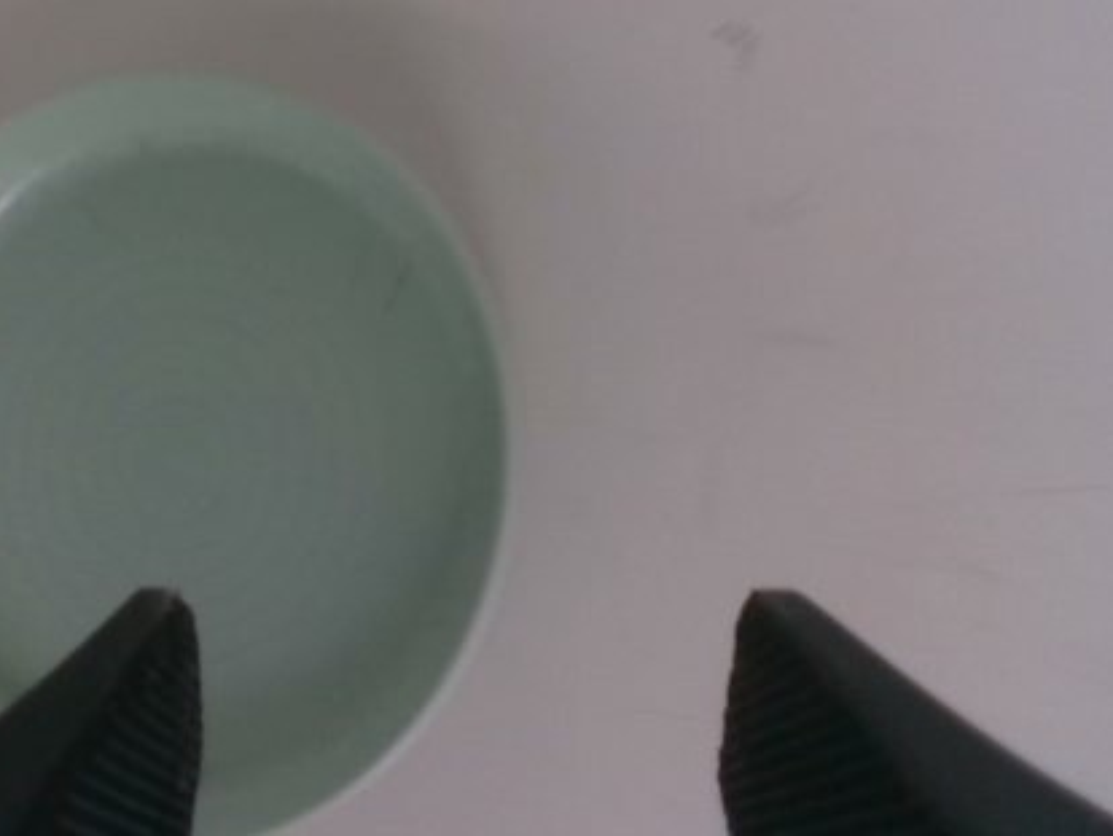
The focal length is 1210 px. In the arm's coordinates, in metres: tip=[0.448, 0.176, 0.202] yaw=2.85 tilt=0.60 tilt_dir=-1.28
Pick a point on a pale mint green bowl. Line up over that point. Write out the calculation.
Pale mint green bowl: pixel (170, 431)
Where the gripper would land: (692, 590)
Gap right in the image ≈ -0.132 m
Gap up in the image ≈ 0.038 m
Image right, in the arm's axes = (cos(yaw), sin(yaw)) = (cos(2.85), sin(2.85)) = (-0.958, 0.287)
Image up, in the arm's axes = (-sin(yaw), cos(yaw)) = (-0.287, -0.958)
Move = gap right · image right + gap up · image up = -0.132 · (-0.958, 0.287) + 0.038 · (-0.287, -0.958) = (0.116, -0.074) m
Target = tip + move = (0.448, 0.176) + (0.116, -0.074) = (0.564, 0.102) m
Distance to move = √(0.116² + (-0.074)²) = 0.138 m
Lined up before moving (within 0.02 m)? 0.138 ≥ 0.02, so no
